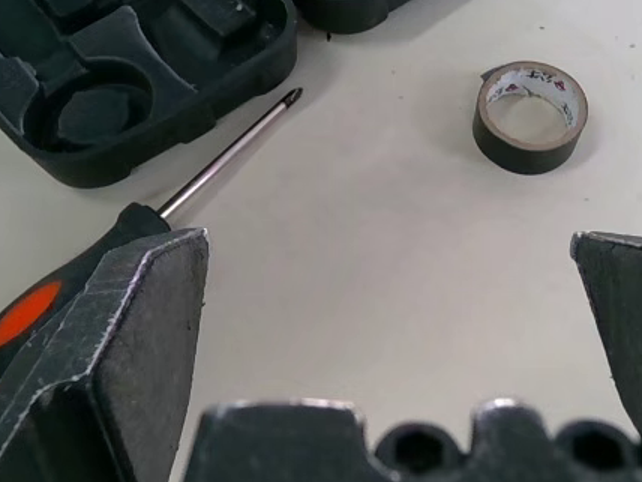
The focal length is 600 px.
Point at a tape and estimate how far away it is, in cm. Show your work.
Pixel: (539, 80)
Edge pixels: (475, 106), (583, 129)
Span in the image = sqrt((583 - 475)**2 + (129 - 106)**2) = 110 px
True span ~ 4.5 cm
Distance = focal length * true span / span in the image = 600 * 4.5 / 110 = 24.5 cm
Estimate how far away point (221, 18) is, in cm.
28.5
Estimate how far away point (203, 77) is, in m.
0.276
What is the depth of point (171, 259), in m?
0.084
